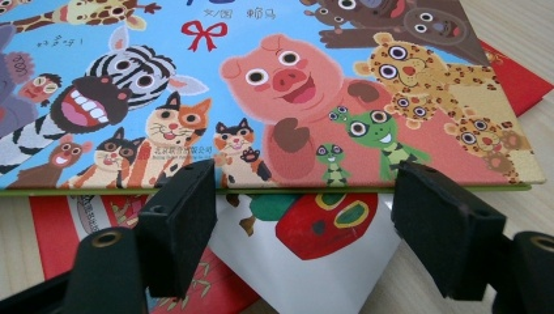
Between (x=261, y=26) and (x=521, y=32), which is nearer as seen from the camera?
(x=261, y=26)

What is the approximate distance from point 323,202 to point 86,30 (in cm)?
14.1

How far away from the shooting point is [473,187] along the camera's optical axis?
0.092 meters

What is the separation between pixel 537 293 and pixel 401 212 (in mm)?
42

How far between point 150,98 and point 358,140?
0.268 ft

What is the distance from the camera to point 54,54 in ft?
0.408

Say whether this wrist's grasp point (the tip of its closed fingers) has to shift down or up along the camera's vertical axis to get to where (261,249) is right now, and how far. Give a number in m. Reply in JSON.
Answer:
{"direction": "down", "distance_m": 0.025}

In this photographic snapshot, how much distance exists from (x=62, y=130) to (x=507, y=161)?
0.530 ft

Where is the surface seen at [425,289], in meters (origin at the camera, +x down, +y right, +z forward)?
(0.053, 0.059, 0.111)

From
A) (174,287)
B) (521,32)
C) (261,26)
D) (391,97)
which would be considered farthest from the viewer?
(521,32)

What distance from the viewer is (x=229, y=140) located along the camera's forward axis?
3.81 inches

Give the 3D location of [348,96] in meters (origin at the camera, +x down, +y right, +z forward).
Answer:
(-0.026, 0.030, 0.120)

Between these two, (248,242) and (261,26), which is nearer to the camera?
(248,242)

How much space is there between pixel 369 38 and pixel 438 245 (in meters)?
0.103

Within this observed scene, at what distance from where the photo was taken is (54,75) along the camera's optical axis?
115mm

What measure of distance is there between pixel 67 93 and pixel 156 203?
0.079 m

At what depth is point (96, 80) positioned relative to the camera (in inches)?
4.52

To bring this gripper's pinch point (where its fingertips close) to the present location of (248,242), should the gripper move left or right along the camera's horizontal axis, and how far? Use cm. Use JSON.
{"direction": "left", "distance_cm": 1.8}

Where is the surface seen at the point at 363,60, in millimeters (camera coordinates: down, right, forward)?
(-44, 40, 129)

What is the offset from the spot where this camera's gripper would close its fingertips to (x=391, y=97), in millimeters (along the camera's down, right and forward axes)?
(-32, 40, 7)

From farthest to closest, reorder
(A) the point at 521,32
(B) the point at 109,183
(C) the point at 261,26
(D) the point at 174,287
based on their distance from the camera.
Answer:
1. (A) the point at 521,32
2. (C) the point at 261,26
3. (B) the point at 109,183
4. (D) the point at 174,287

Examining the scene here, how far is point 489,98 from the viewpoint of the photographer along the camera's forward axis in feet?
0.344

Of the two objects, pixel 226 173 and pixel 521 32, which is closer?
pixel 226 173

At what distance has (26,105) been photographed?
4.52 inches

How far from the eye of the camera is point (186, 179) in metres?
0.076

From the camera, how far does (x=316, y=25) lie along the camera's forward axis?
0.140 meters

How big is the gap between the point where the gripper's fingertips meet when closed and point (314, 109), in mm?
27
